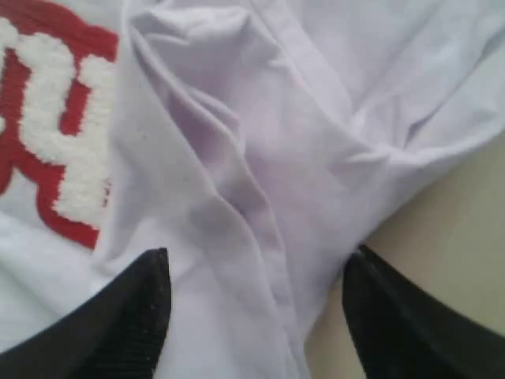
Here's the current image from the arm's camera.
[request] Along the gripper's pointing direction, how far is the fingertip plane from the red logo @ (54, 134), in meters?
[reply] Approx. 0.046 m.
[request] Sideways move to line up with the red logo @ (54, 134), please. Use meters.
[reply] 0.077 m to the left.
